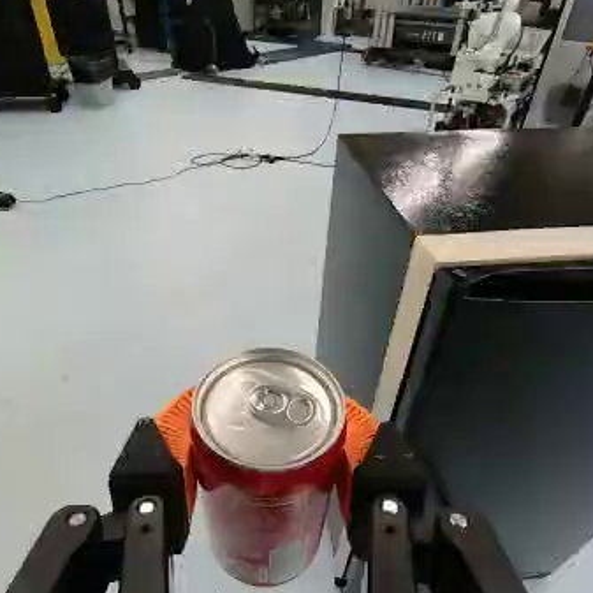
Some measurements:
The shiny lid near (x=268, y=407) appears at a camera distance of 16.9 centimeters.
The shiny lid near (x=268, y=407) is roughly 6.0 centimeters across.
